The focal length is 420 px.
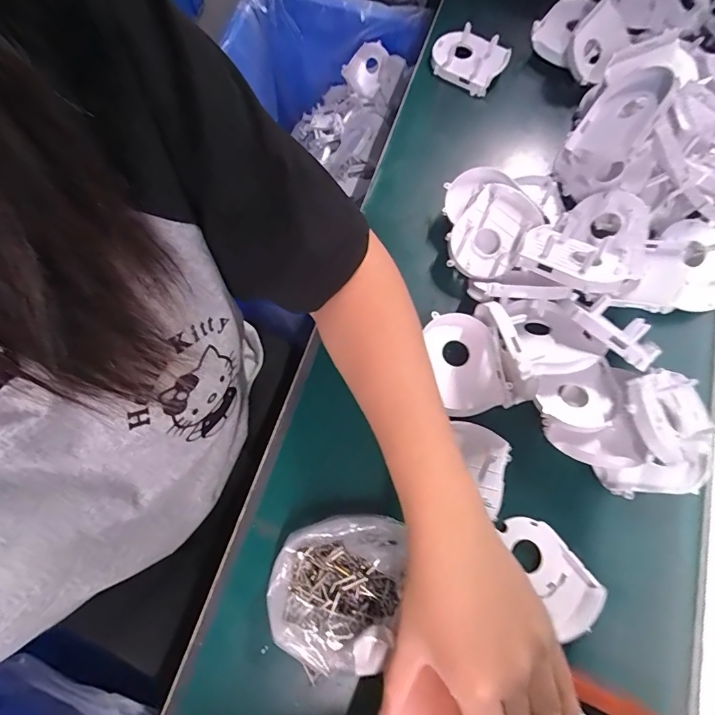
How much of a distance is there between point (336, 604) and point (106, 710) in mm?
368

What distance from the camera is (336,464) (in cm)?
33.6

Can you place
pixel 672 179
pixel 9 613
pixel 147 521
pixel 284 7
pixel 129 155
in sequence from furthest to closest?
pixel 284 7, pixel 672 179, pixel 147 521, pixel 9 613, pixel 129 155

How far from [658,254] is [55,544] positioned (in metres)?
0.489

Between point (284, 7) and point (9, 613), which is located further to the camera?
point (284, 7)

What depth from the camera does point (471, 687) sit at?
0.195 meters

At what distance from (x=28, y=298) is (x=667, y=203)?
457mm

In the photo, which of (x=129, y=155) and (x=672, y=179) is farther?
(x=672, y=179)

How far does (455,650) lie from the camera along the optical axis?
0.203 meters

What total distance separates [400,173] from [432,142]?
2.02 inches

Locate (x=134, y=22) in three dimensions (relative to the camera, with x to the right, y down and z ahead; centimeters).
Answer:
(-8.7, -13.1, 16.4)

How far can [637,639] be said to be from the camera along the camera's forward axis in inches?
13.33

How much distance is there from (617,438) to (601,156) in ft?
0.815

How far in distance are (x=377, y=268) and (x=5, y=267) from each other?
0.716 ft

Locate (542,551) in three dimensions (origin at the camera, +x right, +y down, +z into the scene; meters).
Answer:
(0.140, 0.147, 0.317)

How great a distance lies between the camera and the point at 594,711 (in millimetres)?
232

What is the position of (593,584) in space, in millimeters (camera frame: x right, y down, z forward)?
(174, 167, 308)

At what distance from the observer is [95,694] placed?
464 millimetres

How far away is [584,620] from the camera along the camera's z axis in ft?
0.972

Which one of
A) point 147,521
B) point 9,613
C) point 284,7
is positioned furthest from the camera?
point 284,7

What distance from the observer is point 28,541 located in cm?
21.5

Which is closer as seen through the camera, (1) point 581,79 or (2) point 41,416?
(2) point 41,416

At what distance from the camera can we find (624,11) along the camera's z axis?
439 mm
